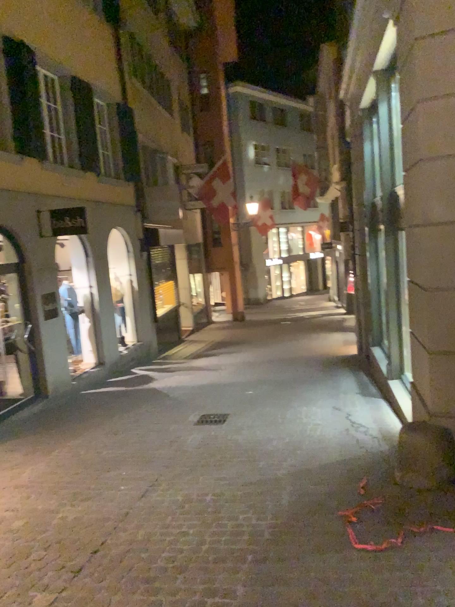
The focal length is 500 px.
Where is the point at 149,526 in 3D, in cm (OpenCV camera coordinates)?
(-53, 158, 348)

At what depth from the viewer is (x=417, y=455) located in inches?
144

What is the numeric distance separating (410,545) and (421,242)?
1.97m

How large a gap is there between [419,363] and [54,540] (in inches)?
112

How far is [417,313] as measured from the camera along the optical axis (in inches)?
146

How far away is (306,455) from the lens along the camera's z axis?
15.0ft

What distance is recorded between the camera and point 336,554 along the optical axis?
2.87 metres

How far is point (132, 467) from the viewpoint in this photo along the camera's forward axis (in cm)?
463

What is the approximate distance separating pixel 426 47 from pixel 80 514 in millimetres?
4153

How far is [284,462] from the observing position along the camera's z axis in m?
4.45

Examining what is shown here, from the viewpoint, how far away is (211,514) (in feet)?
11.7

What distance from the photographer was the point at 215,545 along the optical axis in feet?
10.3

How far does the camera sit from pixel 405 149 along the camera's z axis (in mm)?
3752

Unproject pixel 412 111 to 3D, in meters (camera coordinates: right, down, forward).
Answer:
(1.34, -1.34, 3.63)

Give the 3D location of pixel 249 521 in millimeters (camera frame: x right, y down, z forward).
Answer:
(151, 1519, 3406)
